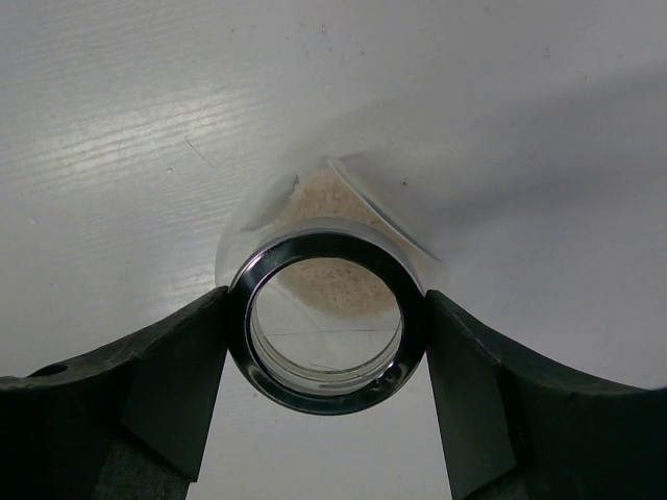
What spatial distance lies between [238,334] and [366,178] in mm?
120

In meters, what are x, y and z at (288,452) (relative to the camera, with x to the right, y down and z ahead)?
(-0.036, 0.137, 0.273)

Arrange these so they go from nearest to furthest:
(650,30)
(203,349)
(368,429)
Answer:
(203,349) < (650,30) < (368,429)

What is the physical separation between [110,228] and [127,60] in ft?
0.30

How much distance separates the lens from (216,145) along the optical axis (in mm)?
220

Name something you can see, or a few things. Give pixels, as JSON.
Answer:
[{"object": "clear beige-filled jar", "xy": [334, 208]}]

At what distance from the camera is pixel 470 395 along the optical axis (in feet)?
0.30

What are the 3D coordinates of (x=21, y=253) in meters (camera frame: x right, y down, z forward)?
(-0.187, 0.003, 0.236)

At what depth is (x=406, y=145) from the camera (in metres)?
0.22

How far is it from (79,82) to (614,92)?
279 millimetres

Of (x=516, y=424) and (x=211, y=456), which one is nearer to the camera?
(x=516, y=424)

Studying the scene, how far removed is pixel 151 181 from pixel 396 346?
16.6 cm

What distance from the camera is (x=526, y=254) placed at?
0.24 meters

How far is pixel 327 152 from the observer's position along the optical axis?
0.22 meters

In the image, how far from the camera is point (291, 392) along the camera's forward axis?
14.1 cm

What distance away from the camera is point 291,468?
276 mm

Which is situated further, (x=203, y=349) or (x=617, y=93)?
(x=617, y=93)

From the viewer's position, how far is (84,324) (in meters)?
0.25
